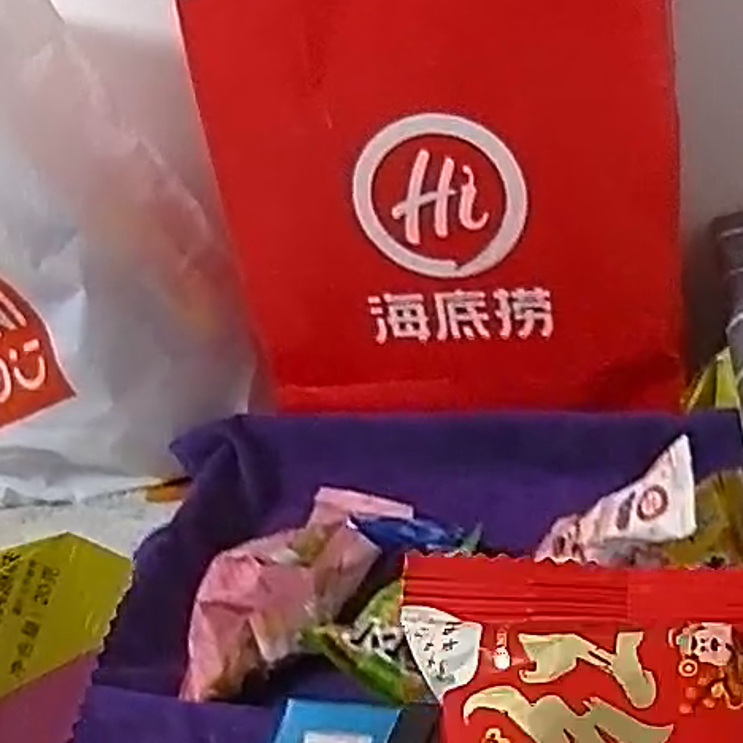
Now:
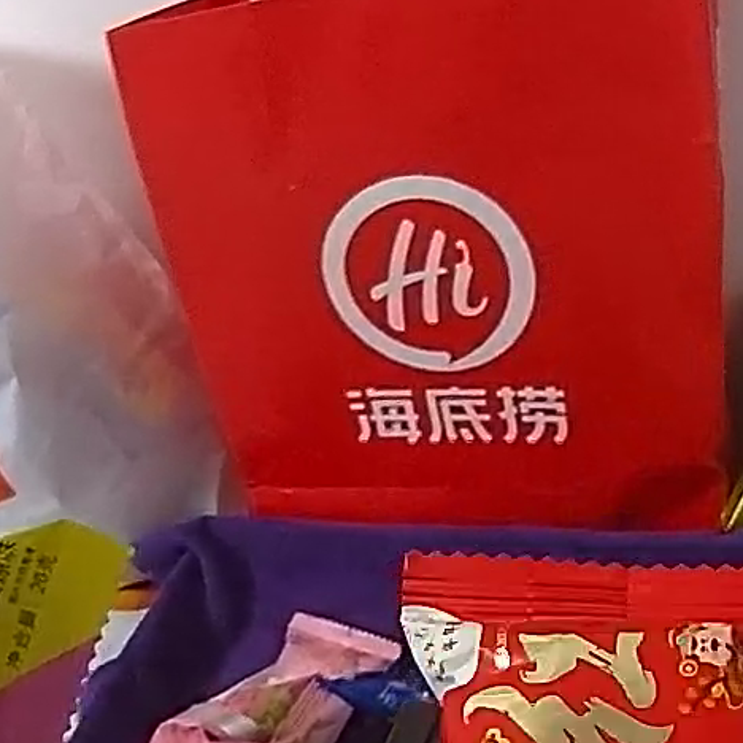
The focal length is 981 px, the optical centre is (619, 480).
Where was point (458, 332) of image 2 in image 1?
[463, 244]
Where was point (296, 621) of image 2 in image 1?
[321, 493]
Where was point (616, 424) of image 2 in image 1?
[593, 321]
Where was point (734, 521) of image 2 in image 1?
[692, 404]
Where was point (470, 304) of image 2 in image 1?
[474, 219]
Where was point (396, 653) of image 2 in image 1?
[408, 514]
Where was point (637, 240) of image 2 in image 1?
[608, 165]
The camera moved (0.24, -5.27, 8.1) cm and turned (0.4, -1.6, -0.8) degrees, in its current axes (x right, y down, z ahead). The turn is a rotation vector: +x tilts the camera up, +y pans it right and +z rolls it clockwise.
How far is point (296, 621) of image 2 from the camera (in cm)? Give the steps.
Match in image 1: (321, 493)
Lens distortion: too large to triangulate
Depth ≈ 40.8 cm
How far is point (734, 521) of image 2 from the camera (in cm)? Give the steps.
Match in image 1: (692, 404)
Lens distortion: small
Without the rotation = (692, 404) rotated by (-0.4, 1.6, 0.8) degrees = (721, 412)
Parallax in y = 412 - 521 = -109 px
Pixels from centre = 412 - 480 = -68 px
Depth = (focal length * move down - pixels from centre * move ahead) / parallax = (981 * (-5.27) - (-68) * 8.1) / (-109) = (-5169.87 - (-550.8)) / (-109) = -4619.07 / (-109) = 42.4 cm
